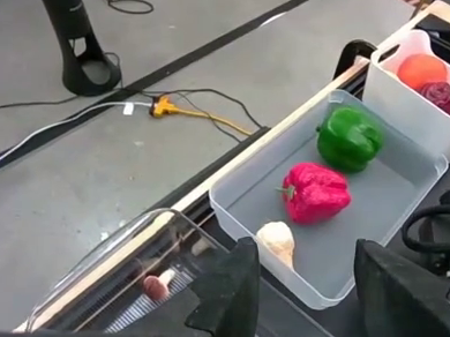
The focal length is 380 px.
- Cutting the print down the middle and keeping only the right piece, would you still have most of the red pepper at pixel (x=316, y=192)?
- Yes
- If the picture loses rows of pixels from its top, does the green pepper at pixel (x=351, y=137) outlast the red pepper at pixel (x=316, y=192)?
- No
- After an up-down flip of the picture, where would the garlic at pixel (x=277, y=242) sit relative to the green pepper at pixel (x=351, y=137): right or left?
- Left
- Which sideways error, right or left from the camera's view, does the gripper have when the green pepper at pixel (x=351, y=137) is the reference?
- Left
